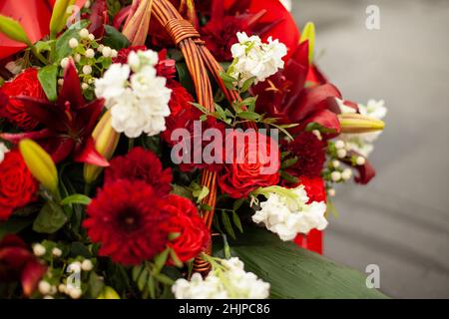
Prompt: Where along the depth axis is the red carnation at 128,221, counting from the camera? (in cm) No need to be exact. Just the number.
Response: 67

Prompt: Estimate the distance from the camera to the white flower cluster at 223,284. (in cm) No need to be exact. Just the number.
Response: 71

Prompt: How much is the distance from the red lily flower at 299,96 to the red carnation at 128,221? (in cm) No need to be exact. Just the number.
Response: 35

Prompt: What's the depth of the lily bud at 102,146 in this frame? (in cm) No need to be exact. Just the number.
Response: 73

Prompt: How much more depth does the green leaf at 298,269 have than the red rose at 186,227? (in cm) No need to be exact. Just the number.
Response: 12

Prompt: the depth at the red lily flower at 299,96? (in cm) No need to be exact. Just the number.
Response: 95

